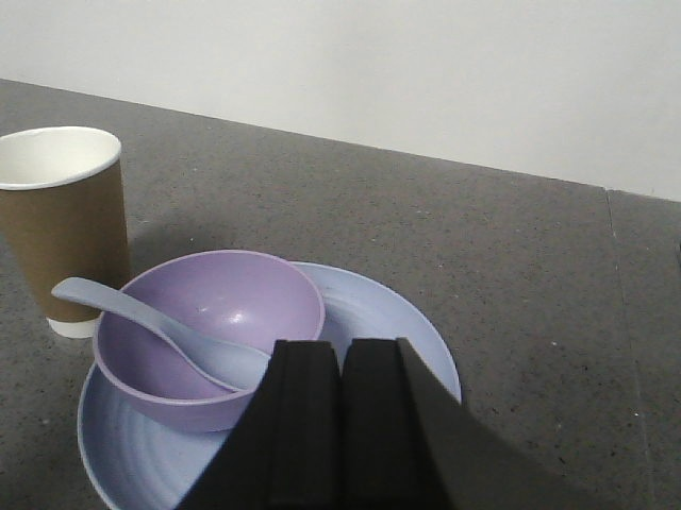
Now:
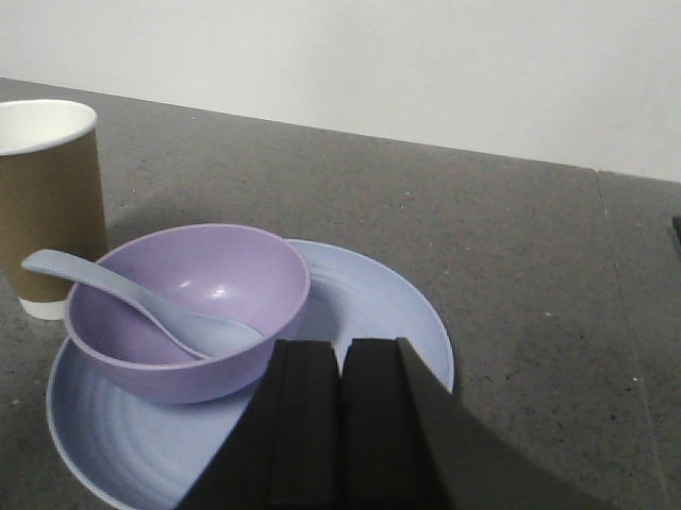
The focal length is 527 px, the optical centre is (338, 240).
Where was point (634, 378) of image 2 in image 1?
[635, 413]
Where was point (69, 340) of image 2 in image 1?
[96, 367]
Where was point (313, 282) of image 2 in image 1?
[326, 307]
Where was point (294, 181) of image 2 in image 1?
[307, 196]
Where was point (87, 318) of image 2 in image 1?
[114, 346]
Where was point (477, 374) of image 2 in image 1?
[483, 404]
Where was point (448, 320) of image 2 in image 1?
[456, 347]
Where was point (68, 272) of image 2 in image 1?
[95, 301]
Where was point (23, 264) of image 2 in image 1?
[53, 291]
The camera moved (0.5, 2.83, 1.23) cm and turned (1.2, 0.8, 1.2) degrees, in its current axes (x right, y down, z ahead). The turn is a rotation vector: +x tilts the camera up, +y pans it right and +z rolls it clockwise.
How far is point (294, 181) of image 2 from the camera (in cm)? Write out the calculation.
Match in image 1: (307, 196)
Lens distortion: small
With the camera's turn undone = (307, 196) rotated by (-1.2, -0.8, -1.2) degrees = (299, 208)
Disparity in y = 208 - 181 = 27 px
Pixels from centre = 208 - 240 = -32 px
Depth = (focal length · move down - pixels from centre · move ahead) / disparity = (527 · 2.83 - (-32) · 1.23) / 27 = (1491.41 - (-39.36)) / 27 = 1530.77 / 27 = 56.7 cm
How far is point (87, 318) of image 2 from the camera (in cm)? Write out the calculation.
Match in image 1: (114, 346)
Lens distortion: small
With the camera's turn undone = (114, 346) rotated by (-1.2, -0.8, -1.2) degrees = (107, 363)
Disparity in y = 363 - 318 = 45 px
Pixels from centre = 363 - 240 = 123 px
Depth = (focal length · move down - pixels from centre · move ahead) / disparity = (527 · 2.83 - 123 · 1.23) / 45 = (1491.41 - 151.29) / 45 = 1340.12 / 45 = 29.8 cm
